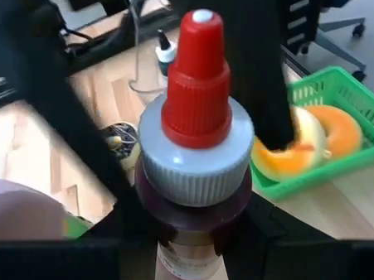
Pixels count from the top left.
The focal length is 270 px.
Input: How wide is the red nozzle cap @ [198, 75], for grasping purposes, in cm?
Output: 1.1 cm
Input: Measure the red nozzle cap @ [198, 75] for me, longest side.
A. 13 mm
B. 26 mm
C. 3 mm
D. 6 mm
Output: B
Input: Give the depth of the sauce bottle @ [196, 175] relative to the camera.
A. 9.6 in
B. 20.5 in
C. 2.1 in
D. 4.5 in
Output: C
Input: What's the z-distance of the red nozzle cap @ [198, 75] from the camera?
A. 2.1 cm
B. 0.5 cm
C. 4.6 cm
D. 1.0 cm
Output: C
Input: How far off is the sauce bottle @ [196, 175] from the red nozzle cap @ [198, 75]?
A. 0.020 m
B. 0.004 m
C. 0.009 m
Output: A
